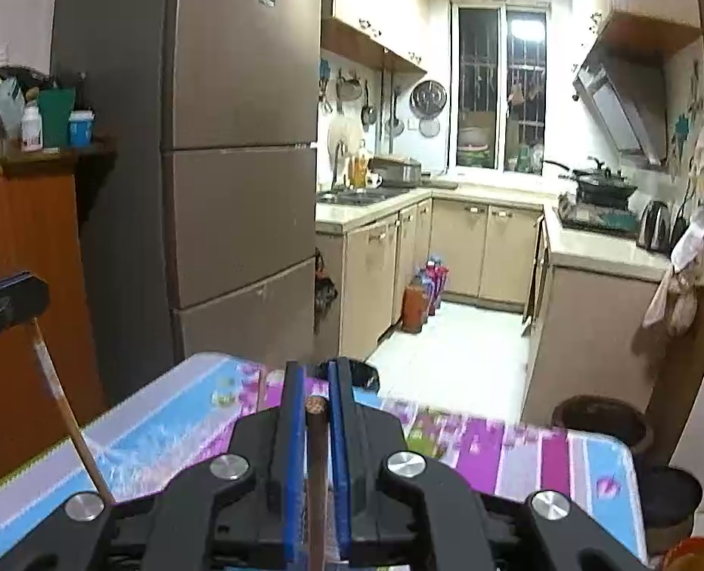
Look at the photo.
### From where this photo was taken, how far away is the point at (425, 474)?
7.5 cm.

### Q: distance between the point at (425, 474) and the point at (214, 264)?
100.8 cm.

### I want to know how far the point at (374, 140) is from the point at (586, 72).
166.2 cm.

### What distance separates the point at (216, 34) from the camera?
86.6 cm.

### what depth is the point at (226, 488) at
7.0 cm.

